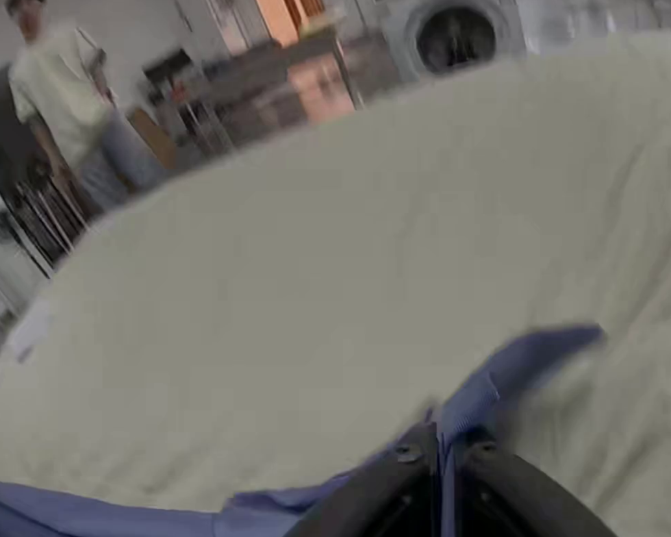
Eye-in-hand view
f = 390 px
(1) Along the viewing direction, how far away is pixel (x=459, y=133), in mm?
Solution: around 489 millimetres
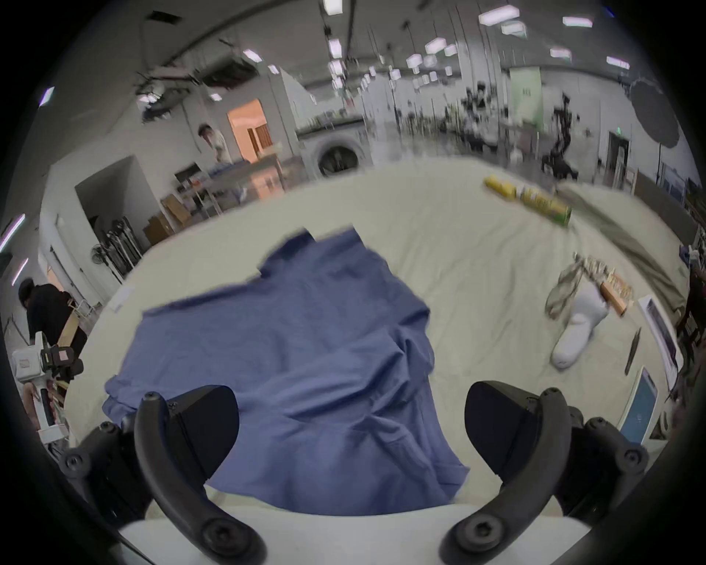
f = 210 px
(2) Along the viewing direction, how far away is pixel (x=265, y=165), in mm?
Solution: around 1454 millimetres
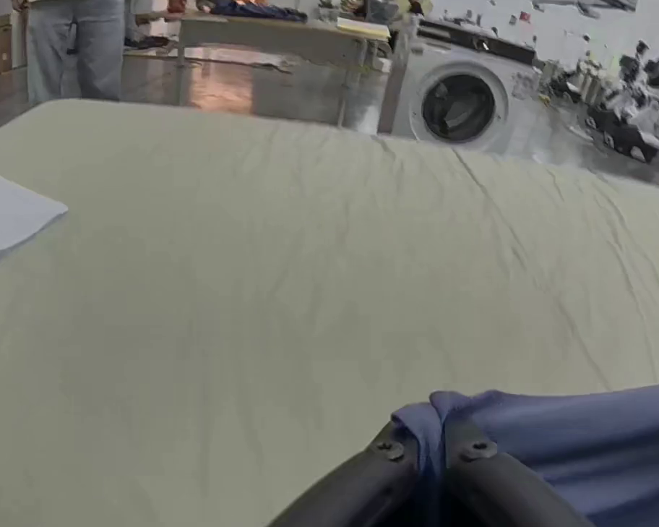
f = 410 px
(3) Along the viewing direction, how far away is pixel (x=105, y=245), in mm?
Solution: around 410 millimetres
